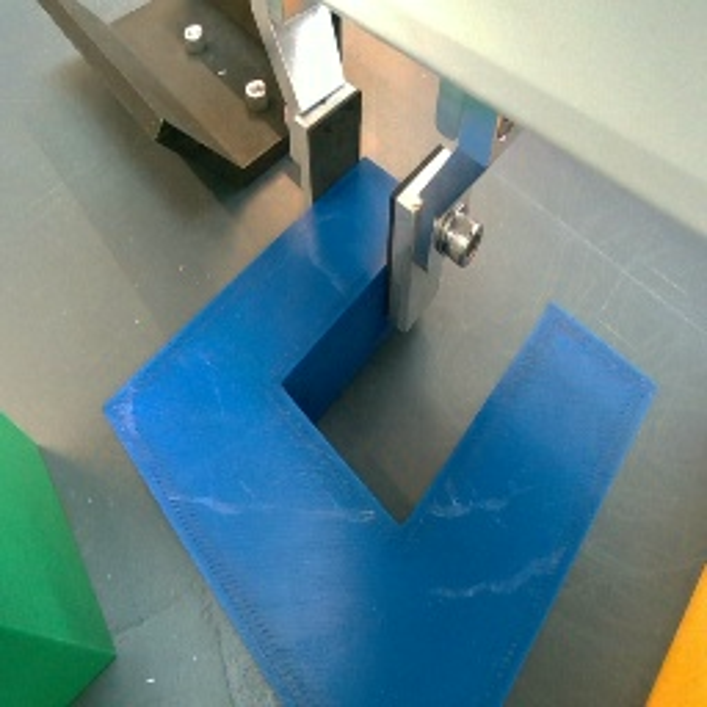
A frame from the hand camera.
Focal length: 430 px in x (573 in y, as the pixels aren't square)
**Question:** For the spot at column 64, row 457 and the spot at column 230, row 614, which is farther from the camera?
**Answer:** The spot at column 64, row 457.

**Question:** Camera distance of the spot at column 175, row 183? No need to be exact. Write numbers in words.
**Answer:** One hundred eighty-five millimetres.

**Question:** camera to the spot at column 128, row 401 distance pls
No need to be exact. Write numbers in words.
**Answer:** One hundred eighteen millimetres.

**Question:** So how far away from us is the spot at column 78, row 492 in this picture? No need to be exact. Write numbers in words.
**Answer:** One hundred thirty millimetres.

